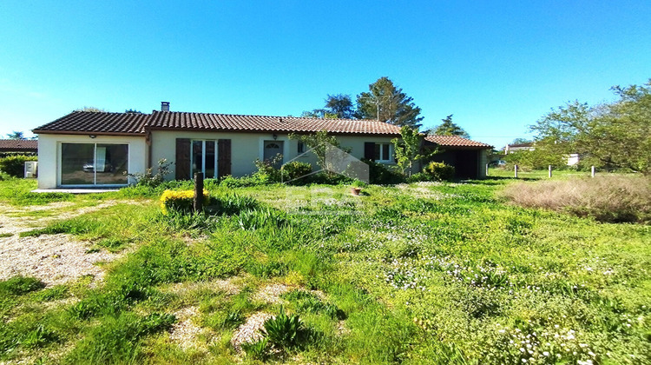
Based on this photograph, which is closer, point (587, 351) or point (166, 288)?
point (587, 351)

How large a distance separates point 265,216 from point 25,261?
364cm

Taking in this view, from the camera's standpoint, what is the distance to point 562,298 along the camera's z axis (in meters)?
3.04

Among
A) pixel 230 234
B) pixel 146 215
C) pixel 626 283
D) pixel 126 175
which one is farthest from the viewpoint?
pixel 126 175

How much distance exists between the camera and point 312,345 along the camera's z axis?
8.21 ft

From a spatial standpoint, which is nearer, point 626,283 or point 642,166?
point 626,283

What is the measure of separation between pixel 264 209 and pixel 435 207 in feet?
16.0

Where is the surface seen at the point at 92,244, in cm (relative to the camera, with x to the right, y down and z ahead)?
(-403, 107, 516)

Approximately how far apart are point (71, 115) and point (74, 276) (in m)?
15.9

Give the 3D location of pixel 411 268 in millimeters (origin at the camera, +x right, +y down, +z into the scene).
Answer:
(1186, 1186, 4098)

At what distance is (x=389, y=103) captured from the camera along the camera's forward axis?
4619 cm

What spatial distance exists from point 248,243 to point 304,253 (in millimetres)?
1065

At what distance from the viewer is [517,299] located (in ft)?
10.1

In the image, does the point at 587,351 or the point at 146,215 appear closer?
the point at 587,351

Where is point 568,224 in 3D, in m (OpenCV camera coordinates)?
(5.38, 0.93, 6.62)

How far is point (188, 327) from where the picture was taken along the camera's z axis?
2.80 meters

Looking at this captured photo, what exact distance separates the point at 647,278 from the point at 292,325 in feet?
13.8

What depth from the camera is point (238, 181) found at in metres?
13.2

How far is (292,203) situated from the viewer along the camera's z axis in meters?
8.78

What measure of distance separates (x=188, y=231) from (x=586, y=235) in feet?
25.1

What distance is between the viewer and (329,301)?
3.31 m

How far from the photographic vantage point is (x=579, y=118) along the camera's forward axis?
340 inches

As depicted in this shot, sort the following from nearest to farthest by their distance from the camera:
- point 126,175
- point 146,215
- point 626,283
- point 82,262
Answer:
point 626,283, point 82,262, point 146,215, point 126,175
